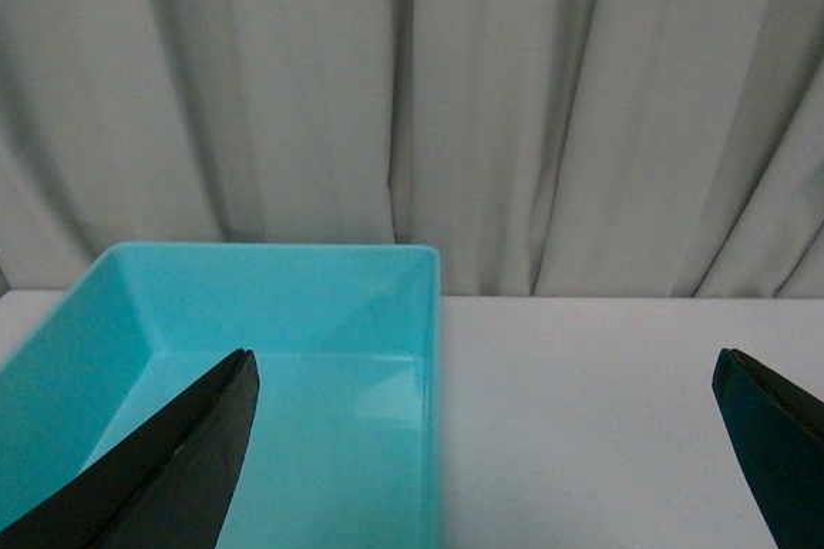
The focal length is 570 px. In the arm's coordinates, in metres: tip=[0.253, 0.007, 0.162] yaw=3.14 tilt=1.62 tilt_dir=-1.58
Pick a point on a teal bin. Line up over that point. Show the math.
Teal bin: pixel (336, 319)
Spot straight below the gripper: below the image
Error right in the image ≈ -0.073 m
Error up in the image ≈ 0.283 m
Image right, in the arm's axes = (cos(yaw), sin(yaw)) = (cos(3.14), sin(3.14)) = (-1.000, 0.002)
Image up, in the arm's axes = (-sin(yaw), cos(yaw)) = (-0.002, -1.000)
Move = error right × image right + error up × image up = -0.073 × (-1.000, 0.002) + 0.283 × (-0.002, -1.000) = (0.072, -0.283) m
Target = tip + move = (0.253, 0.007) + (0.072, -0.283) = (0.325, -0.276) m
Length of the move = √(0.072² + (-0.283)²) = 0.292 m
Lined up before moving (within 0.02 m)? 0.292 ≥ 0.02, so no
